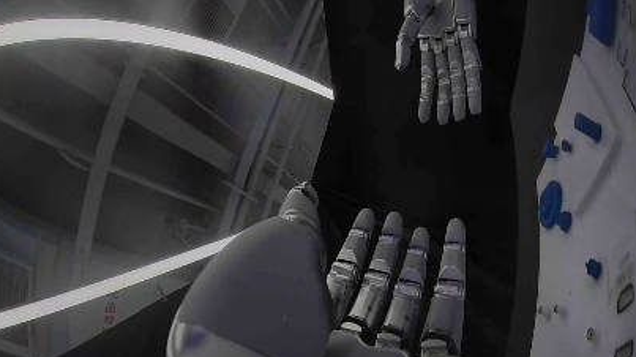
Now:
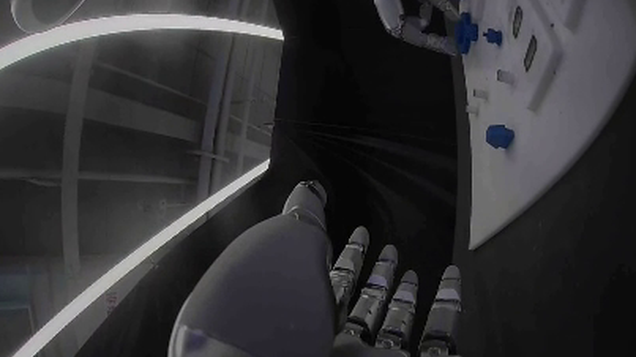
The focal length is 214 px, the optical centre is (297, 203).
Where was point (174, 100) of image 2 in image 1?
[216, 127]
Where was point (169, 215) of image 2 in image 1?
[188, 236]
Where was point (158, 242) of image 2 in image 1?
[172, 265]
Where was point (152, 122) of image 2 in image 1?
[190, 142]
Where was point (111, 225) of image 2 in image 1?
[130, 224]
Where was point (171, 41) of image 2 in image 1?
[224, 70]
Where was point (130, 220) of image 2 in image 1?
[149, 227]
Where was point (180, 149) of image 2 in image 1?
[213, 176]
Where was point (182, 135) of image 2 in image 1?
[217, 163]
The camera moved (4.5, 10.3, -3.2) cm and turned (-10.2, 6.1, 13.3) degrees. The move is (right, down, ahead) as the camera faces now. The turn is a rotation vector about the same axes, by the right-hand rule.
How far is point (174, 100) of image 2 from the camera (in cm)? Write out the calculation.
In image 1: (216, 127)
Lens distortion: too large to triangulate
Estimated depth ~ 203.1 cm
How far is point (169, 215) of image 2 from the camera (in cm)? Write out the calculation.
In image 1: (188, 236)
Lens distortion: too large to triangulate
Estimated depth ~ 221.6 cm
